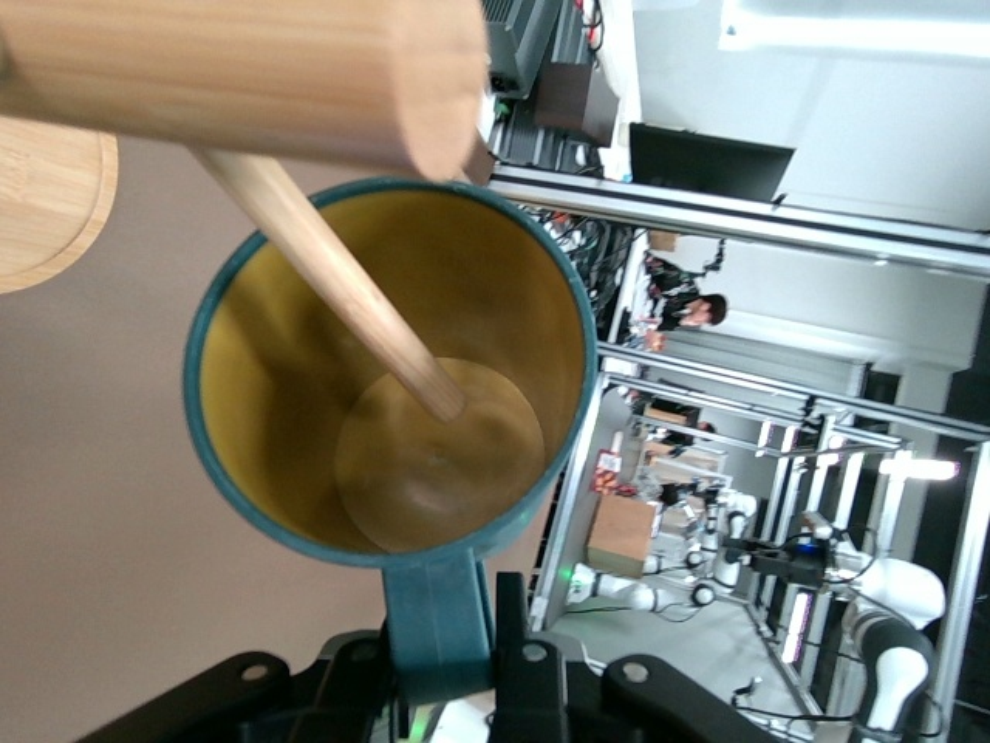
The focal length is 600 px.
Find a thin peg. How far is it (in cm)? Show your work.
Position in the image: (333, 285)
Edge pixels: (314, 291), (353, 256)
Size in pixels = √((353 - 314)² + (291 - 256)²) = 52 px
Physical size ≈ 1.0 cm
Depth = focal length × physical size / size in pixels = 600 × 1.0 / 52 = 11.5 cm
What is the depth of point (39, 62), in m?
0.08
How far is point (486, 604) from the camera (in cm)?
12.6
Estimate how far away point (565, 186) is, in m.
0.77
